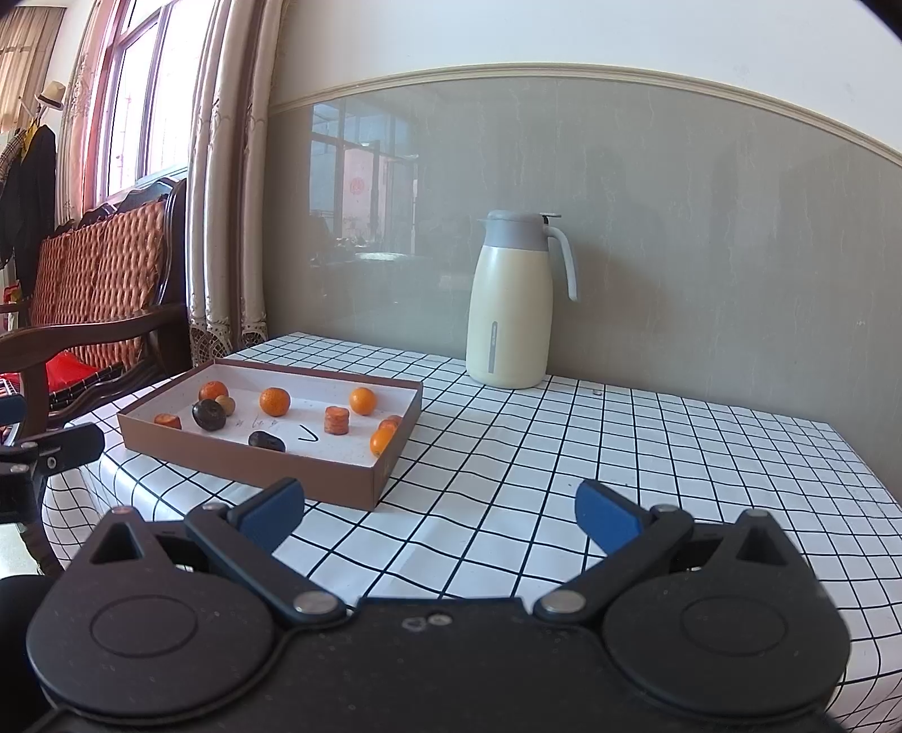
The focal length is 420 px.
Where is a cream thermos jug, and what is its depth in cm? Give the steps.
Location: (508, 332)
Edge pixels: (512, 388), (535, 214)
Apparent size = sqrt((535 - 512)^2 + (388 - 214)^2) = 176 px
Real size ≈ 26.6 cm
Depth = focal length * real size / apparent size = 420 * 26.6 / 176 = 63.5 cm
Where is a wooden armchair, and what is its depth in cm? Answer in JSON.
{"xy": [107, 299], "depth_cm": 96.3}
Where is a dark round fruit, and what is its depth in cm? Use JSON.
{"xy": [208, 413], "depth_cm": 44.7}
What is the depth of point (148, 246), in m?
0.871
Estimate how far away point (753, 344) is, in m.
0.579
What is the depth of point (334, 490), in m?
0.353
